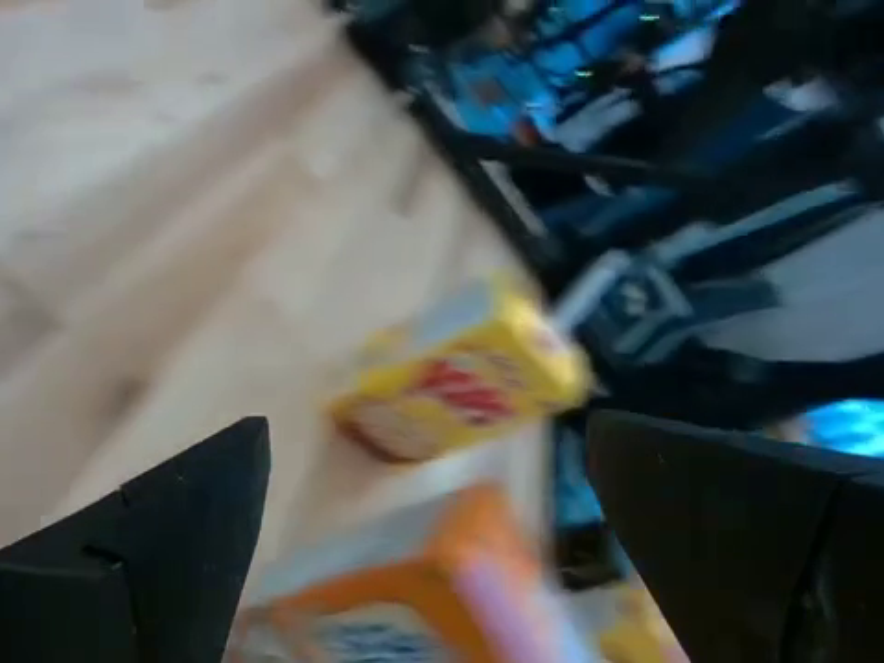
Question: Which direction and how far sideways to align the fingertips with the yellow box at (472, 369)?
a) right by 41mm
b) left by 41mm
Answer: a) right by 41mm

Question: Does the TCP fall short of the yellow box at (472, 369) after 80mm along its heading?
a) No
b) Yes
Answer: b) Yes

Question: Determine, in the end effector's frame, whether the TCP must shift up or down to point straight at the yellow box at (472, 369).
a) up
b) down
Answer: b) down

